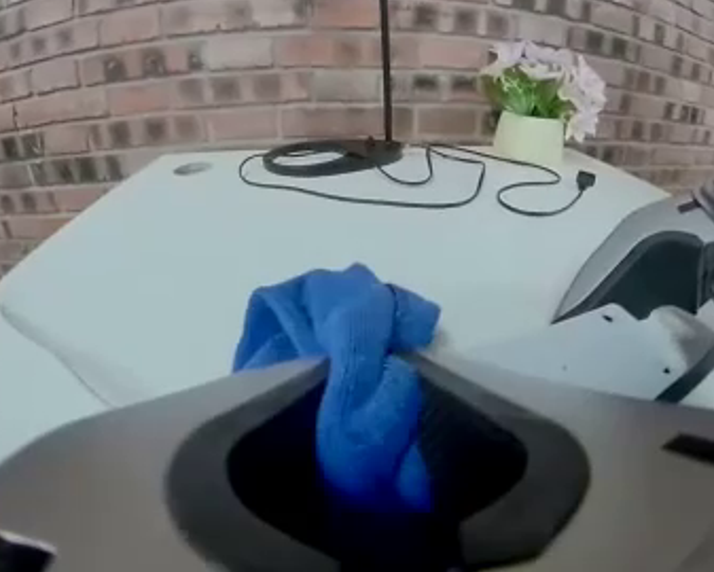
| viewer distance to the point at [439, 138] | 52.4 cm |
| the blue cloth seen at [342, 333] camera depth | 11.3 cm |
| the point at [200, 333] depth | 19.0 cm |
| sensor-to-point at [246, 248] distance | 26.4 cm |
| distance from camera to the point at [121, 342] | 17.8 cm |
